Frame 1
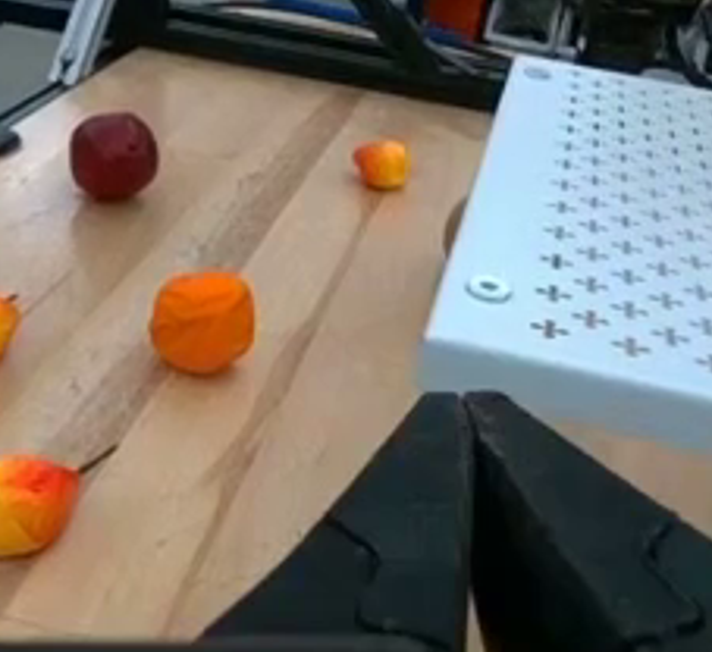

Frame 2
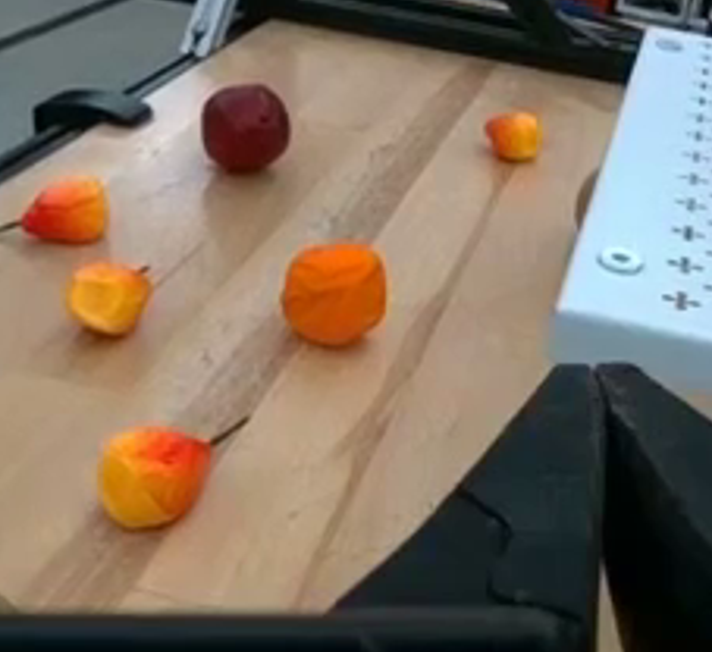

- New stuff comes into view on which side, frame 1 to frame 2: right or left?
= left
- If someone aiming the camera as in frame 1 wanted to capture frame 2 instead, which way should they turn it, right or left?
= left
